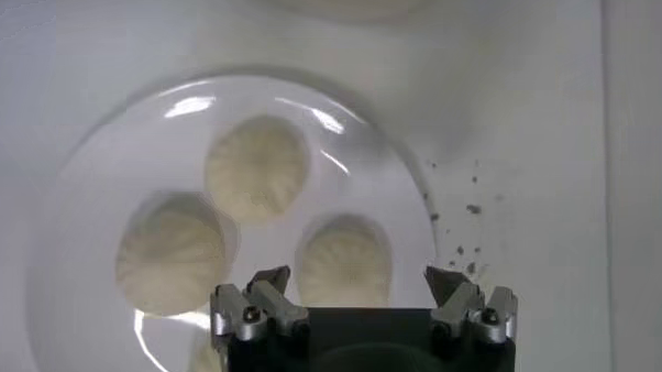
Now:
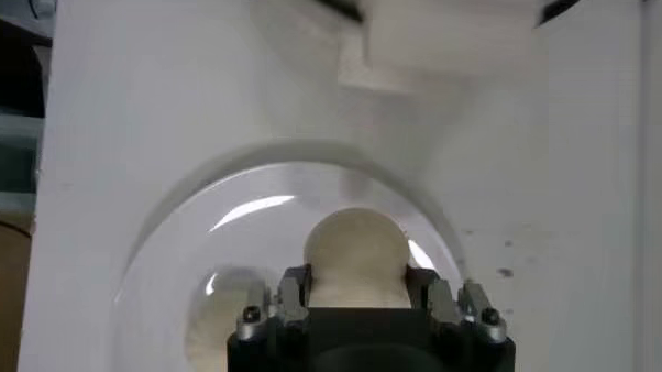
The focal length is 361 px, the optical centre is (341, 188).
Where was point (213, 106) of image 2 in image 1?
[163, 24]
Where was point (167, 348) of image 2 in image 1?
[99, 278]
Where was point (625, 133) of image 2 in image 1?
[591, 73]
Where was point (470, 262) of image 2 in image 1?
[435, 197]
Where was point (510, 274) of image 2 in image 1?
[479, 211]
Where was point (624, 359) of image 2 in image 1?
[598, 304]
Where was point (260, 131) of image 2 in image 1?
[212, 52]
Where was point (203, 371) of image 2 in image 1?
[134, 293]
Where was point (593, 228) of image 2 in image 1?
[562, 166]
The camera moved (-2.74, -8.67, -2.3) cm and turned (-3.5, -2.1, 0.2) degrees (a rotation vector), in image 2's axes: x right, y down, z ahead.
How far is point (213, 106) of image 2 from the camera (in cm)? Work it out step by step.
In image 1: (163, 24)
Lens distortion: small
Corrected for the turn = (163, 24) rotated by (3.5, 2.1, -0.2) degrees = (174, 0)
Disparity in y = 0 − 106 = -106 px
Pixels from centre = 0 − 188 = -188 px
Depth = (focal length × move down − pixels from centre × move ahead) ÷ disparity = (361 × (-8.67) − (-188) × (-2.3)) ÷ (-106) = (-3129.87 − 432.4) ÷ (-106) = -3562.27 ÷ (-106) = 33.6 cm
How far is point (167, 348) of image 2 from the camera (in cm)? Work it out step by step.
In image 1: (99, 278)
Lens distortion: small
Corrected for the turn = (99, 278) rotated by (3.5, 2.1, -0.2) degrees = (121, 254)
Disparity in y = 254 − 348 = -94 px
Pixels from centre = 254 − 188 = 66 px
Depth = (focal length × move down − pixels from centre × move ahead) ÷ disparity = (361 × (-8.67) − 66 × (-2.3)) ÷ (-94) = (-3129.87 − (-151.8)) ÷ (-94) = -2978.07 ÷ (-94) = 31.7 cm
